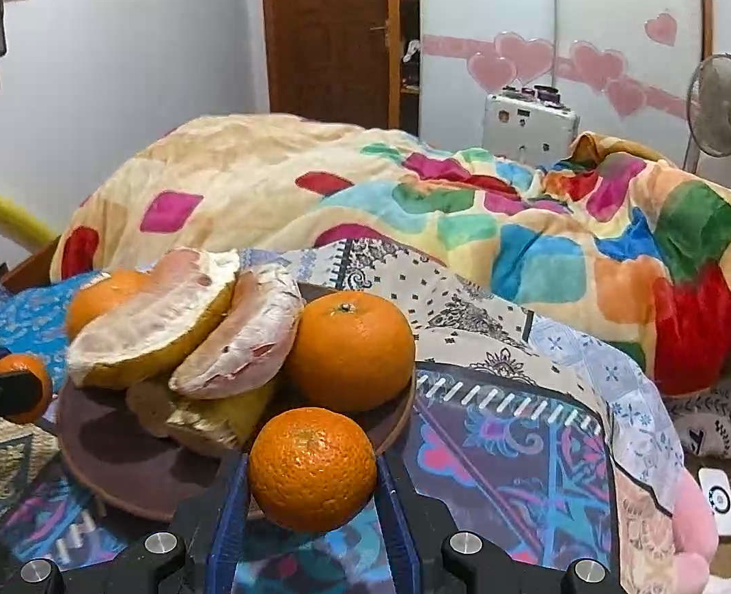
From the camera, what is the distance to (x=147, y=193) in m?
0.617

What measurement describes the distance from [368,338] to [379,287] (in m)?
0.210

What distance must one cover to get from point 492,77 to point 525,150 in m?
0.486

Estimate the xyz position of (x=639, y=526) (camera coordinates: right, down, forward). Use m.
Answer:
(0.270, 0.197, 0.294)

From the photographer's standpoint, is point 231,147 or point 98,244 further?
point 231,147

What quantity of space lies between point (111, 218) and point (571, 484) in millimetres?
726

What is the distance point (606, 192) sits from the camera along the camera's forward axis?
0.692 meters

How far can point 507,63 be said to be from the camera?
5.388ft

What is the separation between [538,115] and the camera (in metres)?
1.405

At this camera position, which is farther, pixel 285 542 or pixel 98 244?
pixel 98 244

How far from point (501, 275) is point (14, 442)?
48.1 cm

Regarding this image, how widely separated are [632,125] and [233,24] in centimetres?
221.9

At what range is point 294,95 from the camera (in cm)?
250.9

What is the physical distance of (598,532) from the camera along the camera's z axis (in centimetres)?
14.8

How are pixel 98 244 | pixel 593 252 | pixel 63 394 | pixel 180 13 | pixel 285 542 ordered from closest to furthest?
pixel 285 542
pixel 63 394
pixel 593 252
pixel 98 244
pixel 180 13

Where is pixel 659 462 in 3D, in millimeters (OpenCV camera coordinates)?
(313, 152, 336)

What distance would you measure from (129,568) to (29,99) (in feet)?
5.188

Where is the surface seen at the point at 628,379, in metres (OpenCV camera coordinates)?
(0.286, 0.074, 0.384)

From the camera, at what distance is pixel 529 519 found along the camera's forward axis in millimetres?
157

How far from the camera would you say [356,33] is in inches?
86.88

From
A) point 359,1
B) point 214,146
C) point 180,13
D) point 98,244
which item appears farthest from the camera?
point 359,1

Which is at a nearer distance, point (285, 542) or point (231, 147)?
point (285, 542)

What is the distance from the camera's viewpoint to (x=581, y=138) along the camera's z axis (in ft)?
2.909
